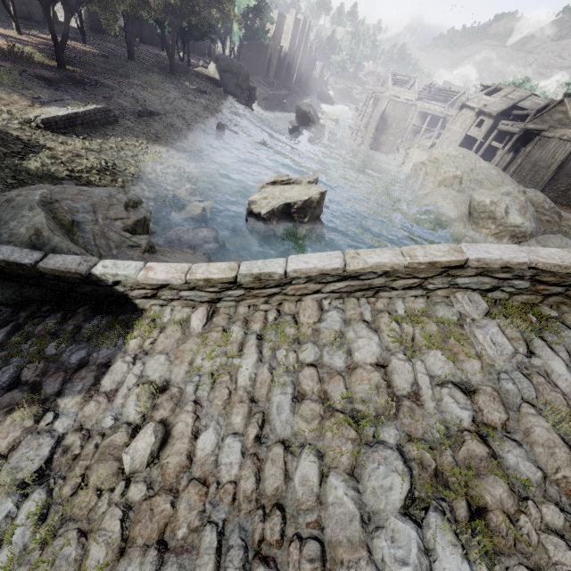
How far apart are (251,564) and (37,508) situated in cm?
194

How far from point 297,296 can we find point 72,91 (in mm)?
16502

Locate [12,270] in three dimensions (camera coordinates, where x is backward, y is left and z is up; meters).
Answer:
(-4.13, 3.95, 0.21)

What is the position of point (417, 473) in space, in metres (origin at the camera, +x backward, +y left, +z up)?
(-2.36, -1.09, -1.55)

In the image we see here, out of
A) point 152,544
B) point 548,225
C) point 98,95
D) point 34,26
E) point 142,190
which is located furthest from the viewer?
point 34,26

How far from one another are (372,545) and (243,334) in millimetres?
2472

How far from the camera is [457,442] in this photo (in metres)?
2.50

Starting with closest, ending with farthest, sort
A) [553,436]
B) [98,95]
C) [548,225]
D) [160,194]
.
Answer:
[553,436]
[160,194]
[98,95]
[548,225]

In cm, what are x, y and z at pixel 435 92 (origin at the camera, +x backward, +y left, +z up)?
(-5369, -2827, 3632)

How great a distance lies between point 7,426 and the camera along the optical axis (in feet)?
9.91

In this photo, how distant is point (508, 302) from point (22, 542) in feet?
18.4

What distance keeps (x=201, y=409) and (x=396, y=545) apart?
2067mm

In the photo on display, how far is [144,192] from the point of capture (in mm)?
10109

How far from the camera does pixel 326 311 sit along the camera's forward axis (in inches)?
153

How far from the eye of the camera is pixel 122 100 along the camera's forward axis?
15398 mm

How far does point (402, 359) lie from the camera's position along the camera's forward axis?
10.5 ft

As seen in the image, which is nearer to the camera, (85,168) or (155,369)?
(155,369)

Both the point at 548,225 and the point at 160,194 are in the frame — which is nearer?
the point at 160,194

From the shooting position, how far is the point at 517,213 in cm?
1666

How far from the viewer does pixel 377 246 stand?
14469mm

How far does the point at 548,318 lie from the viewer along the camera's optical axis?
143 inches

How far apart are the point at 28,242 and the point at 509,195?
2302 centimetres

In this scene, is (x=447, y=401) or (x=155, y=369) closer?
(x=447, y=401)
